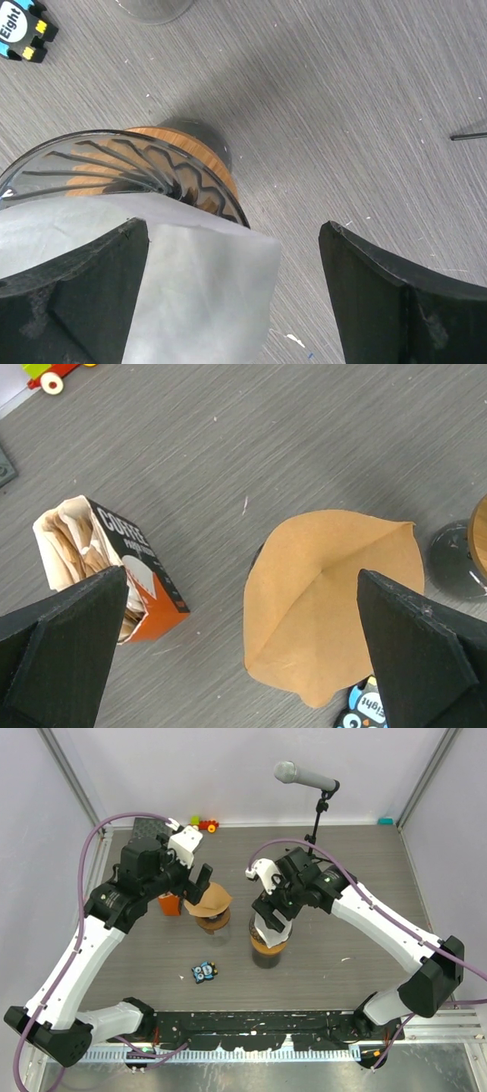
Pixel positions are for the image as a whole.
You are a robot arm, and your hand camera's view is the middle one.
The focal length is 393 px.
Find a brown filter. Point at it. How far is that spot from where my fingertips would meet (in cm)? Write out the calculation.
Where the fingertips would meet: pixel (241, 575), depth ~ 14.9 cm
Brown filter: pixel (326, 588), depth ~ 28.0 cm
Forward = object depth - fingertip depth = 28.0 - 14.9 = 13.1 cm
Right of the fingertips ~ 5.9 cm
Down from the fingertips ~ 2.5 cm
Distance = sqrt(forward**2 + right**2 + down**2) = sqrt(13.1**2 + 5.9**2 + 2.5**2) = 14.6 cm
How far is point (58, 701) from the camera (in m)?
0.096
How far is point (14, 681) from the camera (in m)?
0.078
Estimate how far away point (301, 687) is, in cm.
21.8
